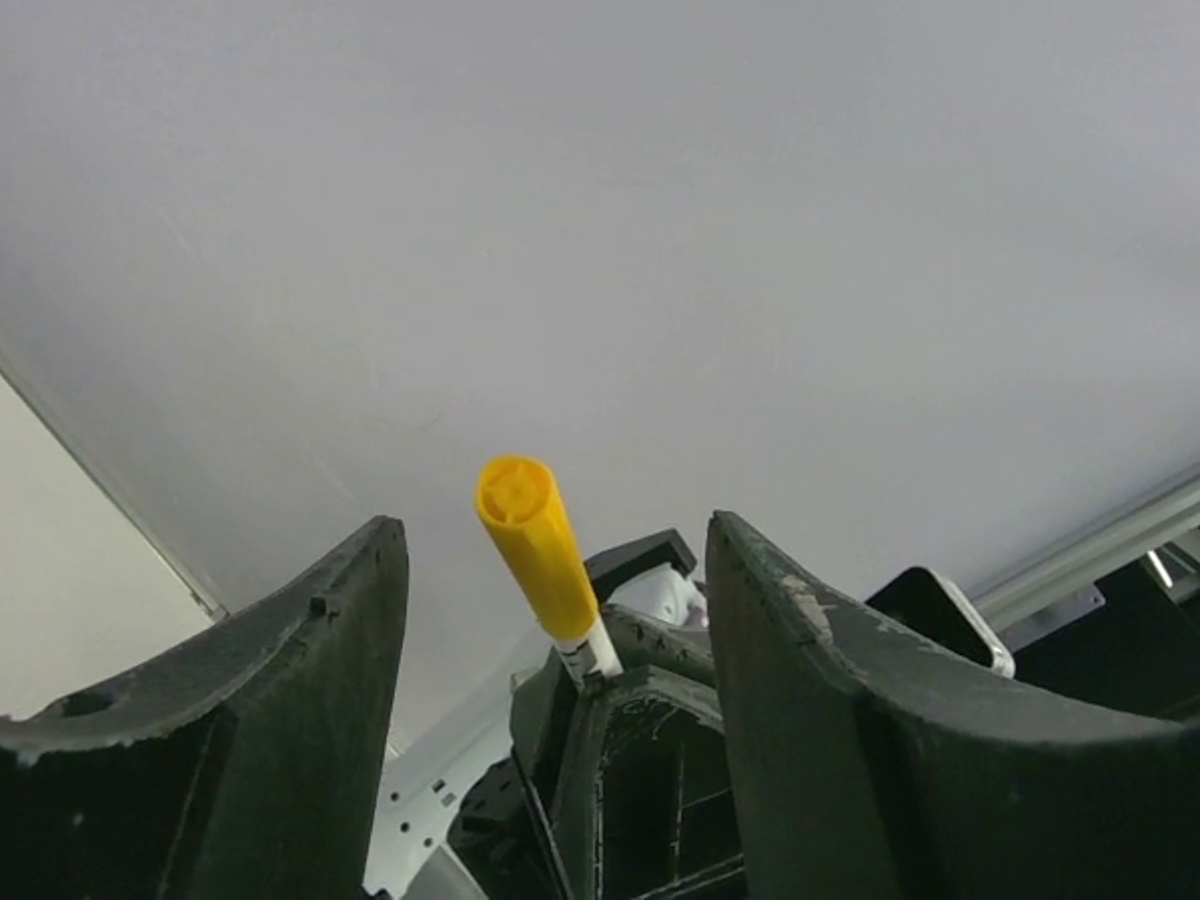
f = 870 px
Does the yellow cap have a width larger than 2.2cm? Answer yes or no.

no

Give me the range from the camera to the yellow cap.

13cm

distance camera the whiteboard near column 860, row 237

67cm

